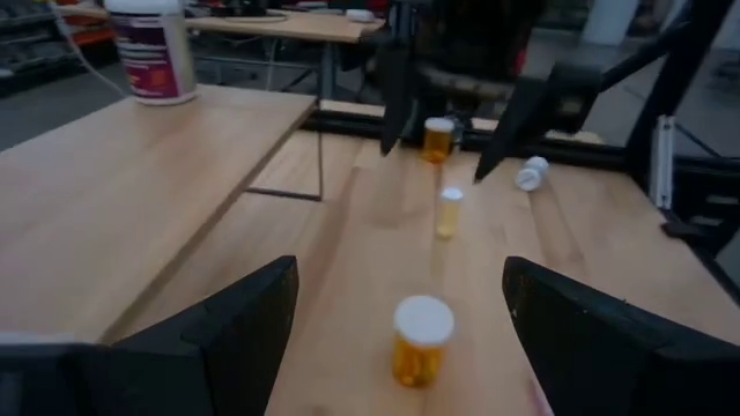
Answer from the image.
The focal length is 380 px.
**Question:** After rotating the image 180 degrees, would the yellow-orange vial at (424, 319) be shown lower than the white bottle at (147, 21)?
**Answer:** no

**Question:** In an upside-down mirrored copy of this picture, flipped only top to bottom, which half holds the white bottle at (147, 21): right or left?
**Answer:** left

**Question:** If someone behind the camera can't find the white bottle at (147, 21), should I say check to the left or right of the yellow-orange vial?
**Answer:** left

